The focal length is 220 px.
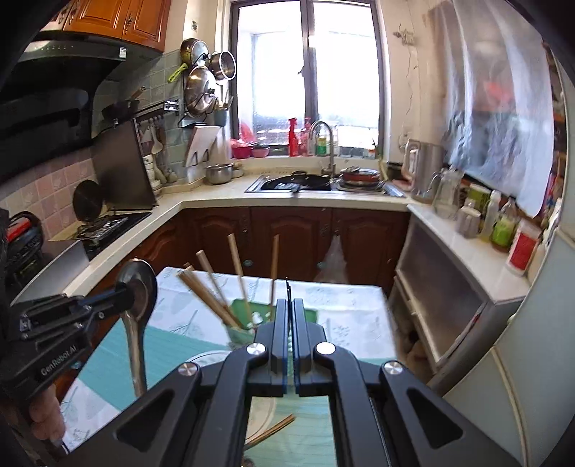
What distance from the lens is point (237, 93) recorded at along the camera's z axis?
4.353ft

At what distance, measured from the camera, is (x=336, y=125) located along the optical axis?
161.8cm

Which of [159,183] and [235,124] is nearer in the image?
[159,183]

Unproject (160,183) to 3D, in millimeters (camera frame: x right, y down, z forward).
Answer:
(-726, -357, 1054)

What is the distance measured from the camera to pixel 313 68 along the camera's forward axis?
1.407 m

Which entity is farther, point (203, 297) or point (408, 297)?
point (408, 297)

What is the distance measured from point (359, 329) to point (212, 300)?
32.4cm

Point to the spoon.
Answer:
[138,287]

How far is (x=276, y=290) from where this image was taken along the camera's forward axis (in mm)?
559

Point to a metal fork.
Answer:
(287, 287)

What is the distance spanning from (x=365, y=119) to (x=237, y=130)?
1.084 m

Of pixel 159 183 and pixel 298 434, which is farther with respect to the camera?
pixel 159 183

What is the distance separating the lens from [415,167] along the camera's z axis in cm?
88.9

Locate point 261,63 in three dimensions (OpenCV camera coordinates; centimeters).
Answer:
(-24.6, -164.7, 145.9)

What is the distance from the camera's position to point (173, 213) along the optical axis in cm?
92.2

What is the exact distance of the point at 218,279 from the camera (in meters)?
0.603

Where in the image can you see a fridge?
[503, 359]

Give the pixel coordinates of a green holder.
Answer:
(252, 314)

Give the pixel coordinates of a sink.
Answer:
(291, 185)

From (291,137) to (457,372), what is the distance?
61.58 inches

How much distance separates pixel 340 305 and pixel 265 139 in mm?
1722

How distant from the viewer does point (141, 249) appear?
28.10 inches
